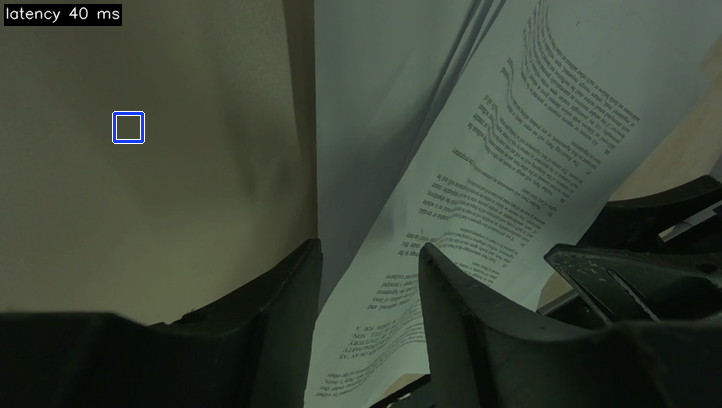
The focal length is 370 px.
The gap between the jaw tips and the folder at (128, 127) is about 9.8 cm.
